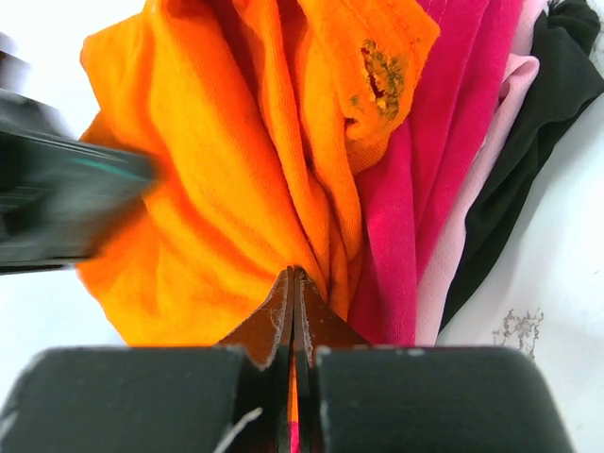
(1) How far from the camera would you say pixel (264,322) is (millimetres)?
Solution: 92 mm
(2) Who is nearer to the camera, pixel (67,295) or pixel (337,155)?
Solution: pixel (337,155)
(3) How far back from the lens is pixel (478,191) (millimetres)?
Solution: 122 mm
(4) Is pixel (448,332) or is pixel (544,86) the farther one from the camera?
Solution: pixel (448,332)
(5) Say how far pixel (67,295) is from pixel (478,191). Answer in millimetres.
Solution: 545 mm
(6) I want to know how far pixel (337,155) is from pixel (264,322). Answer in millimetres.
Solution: 55 mm
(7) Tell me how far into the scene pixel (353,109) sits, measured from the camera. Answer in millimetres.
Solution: 104 mm
